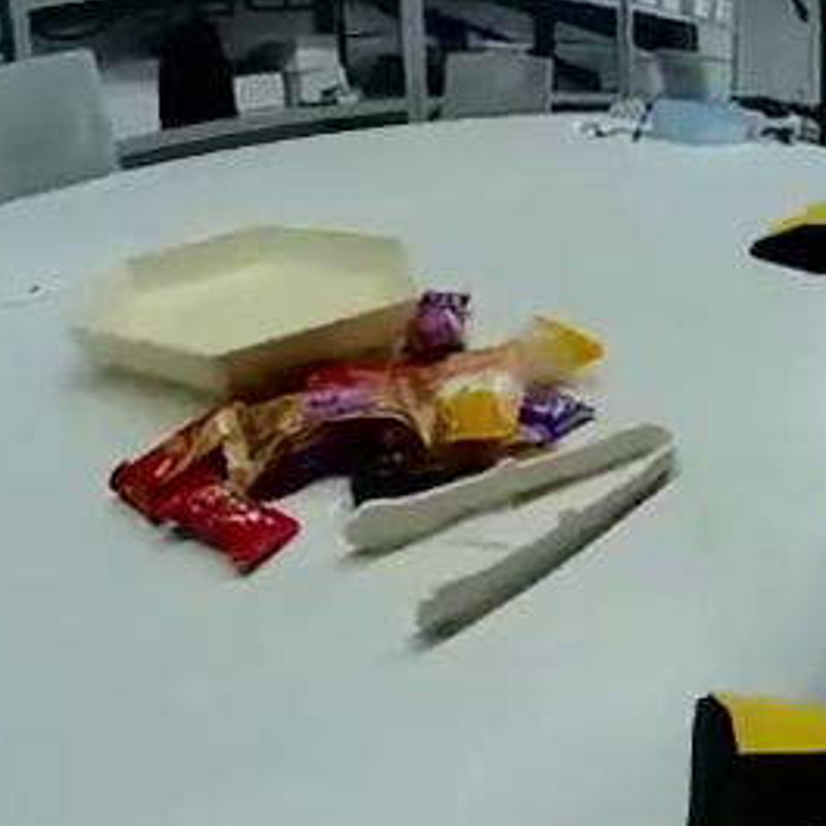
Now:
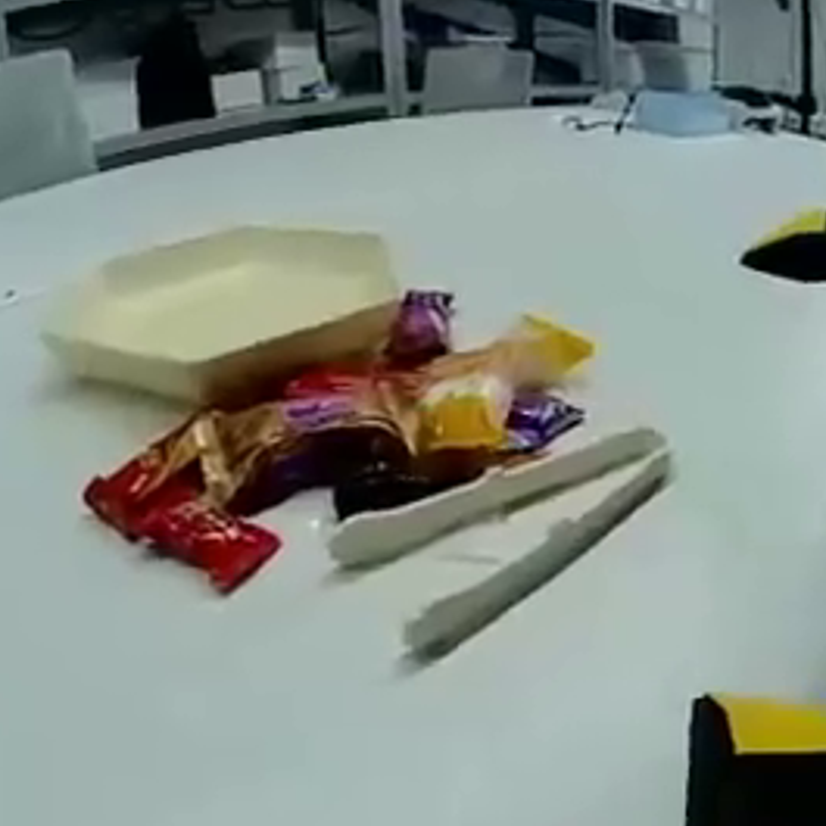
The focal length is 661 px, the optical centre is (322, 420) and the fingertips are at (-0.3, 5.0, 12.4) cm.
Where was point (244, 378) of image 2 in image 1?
[263, 373]
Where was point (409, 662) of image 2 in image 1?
[419, 642]
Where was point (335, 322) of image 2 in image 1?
[352, 319]
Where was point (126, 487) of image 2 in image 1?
[151, 472]
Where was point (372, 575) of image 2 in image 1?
[386, 559]
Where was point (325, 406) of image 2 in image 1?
[344, 398]
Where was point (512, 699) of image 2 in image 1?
[518, 680]
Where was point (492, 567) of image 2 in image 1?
[502, 551]
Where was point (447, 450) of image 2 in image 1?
[461, 442]
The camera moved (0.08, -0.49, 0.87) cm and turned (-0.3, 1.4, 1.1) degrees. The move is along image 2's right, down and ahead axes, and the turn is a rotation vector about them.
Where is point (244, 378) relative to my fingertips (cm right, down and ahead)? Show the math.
In image 1: (263, 373)
Lens distortion: small
Corrected for the turn = (263, 373) rotated by (0.3, -1.4, -1.1) degrees = (246, 371)
Disparity in y = 371 - 378 = -7 px, too small to triangulate
Estimated depth: about 30.0 cm
Right of the camera = (x - centre x) * depth / focal length = (244 - 322) * 30.0 / 661 = -3.5 cm
Down from the camera = (y - centre y) * depth / focal length = (378 - 420) * 30.0 / 661 = -1.9 cm
From the fingertips = (right, down, depth) - fingertips = (-3.5, -1.9, 30.0) - (-0.3, 5.0, 12.4) = (-3.2, -6.9, 17.6) cm
Between the fingers? no
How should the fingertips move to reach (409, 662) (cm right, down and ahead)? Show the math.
In image 1: (419, 642)
Lens distortion: too large to triangulate
Estimated depth: about 18.1 cm
Right of the camera: about 2.5 cm
Down from the camera: about 7.0 cm
From the fingertips = (right, down, depth) - fingertips = (2.5, 7.0, 18.1) - (-0.3, 5.0, 12.4) = (2.8, 2.0, 5.7) cm
Between the fingers? no
